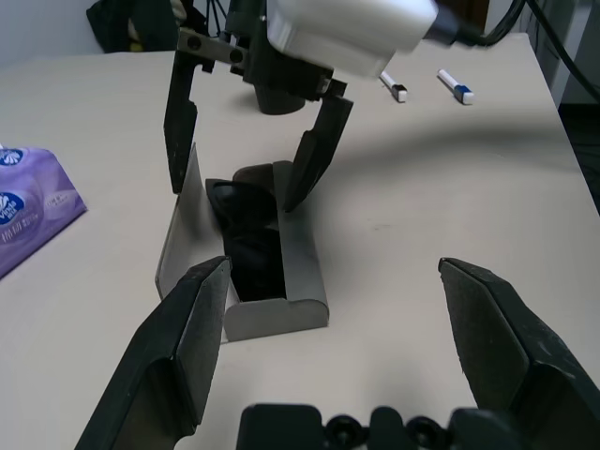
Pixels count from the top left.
1. Pick the nearer of the point at [106, 145] and the point at [412, 402].
The point at [412, 402]
2. For my depth test, please say which of the point at [452, 162] and the point at [86, 137] is the farther object.
The point at [86, 137]
3. Looking at this photo, what's the depth of the point at [297, 290]? No need to be exact. Don't use digits.
Twenty centimetres
